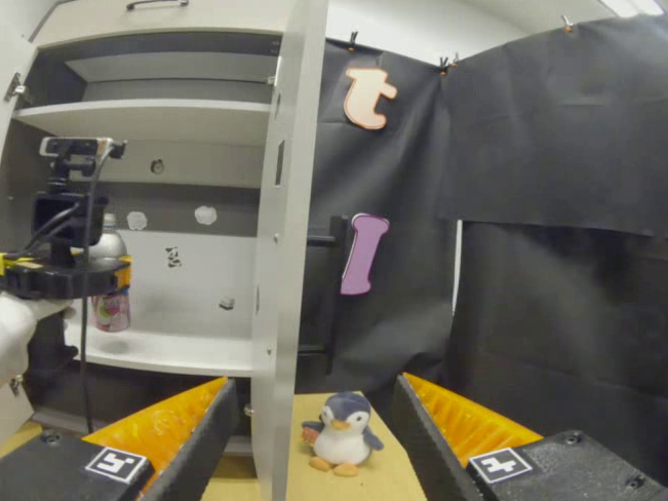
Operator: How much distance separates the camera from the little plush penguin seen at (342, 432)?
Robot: I'd say 572 mm.
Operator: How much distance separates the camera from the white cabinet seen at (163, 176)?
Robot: I'd say 630 mm.
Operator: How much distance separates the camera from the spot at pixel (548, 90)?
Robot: I'd say 716 mm.
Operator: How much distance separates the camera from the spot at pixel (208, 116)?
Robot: I'd say 471 mm.
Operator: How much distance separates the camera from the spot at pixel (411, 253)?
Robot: I'd say 1086 mm.
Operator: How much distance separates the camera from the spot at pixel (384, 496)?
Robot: I'd say 499 mm.
